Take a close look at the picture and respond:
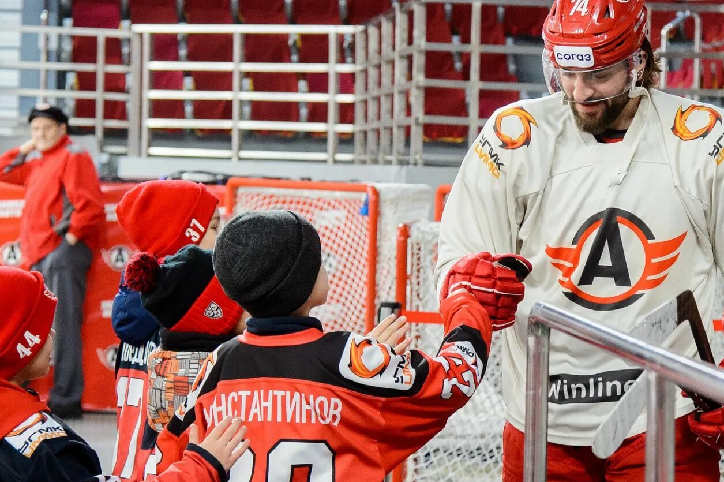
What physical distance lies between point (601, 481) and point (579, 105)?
0.76 metres

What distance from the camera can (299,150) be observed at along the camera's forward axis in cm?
2308

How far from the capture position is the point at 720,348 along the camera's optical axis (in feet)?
27.9

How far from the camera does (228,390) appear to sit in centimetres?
406

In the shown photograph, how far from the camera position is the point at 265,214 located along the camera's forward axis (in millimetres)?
4149

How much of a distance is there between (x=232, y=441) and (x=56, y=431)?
0.28 metres

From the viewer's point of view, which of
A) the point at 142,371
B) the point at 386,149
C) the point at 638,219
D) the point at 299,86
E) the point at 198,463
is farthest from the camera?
the point at 299,86

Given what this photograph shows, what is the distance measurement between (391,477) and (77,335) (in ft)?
15.0

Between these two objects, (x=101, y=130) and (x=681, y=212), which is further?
(x=101, y=130)

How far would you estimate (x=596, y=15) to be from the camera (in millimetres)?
4736

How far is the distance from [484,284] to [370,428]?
0.56m

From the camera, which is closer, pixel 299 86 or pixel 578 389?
pixel 578 389

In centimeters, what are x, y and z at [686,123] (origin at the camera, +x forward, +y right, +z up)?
(487, 65, 24)

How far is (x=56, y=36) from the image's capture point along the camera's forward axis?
24.5m

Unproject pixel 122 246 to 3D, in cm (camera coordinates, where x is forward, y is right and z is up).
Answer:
(1362, -134, -3)

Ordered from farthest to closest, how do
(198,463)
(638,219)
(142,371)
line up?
1. (142,371)
2. (638,219)
3. (198,463)

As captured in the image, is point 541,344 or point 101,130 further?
point 101,130

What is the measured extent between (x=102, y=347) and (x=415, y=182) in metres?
3.45

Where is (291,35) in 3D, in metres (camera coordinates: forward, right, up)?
(23.48, -0.69, 1.99)

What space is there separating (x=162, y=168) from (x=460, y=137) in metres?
3.77

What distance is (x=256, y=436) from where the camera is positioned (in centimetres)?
398

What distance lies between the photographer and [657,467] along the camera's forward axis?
135 inches

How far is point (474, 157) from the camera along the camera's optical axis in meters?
5.04
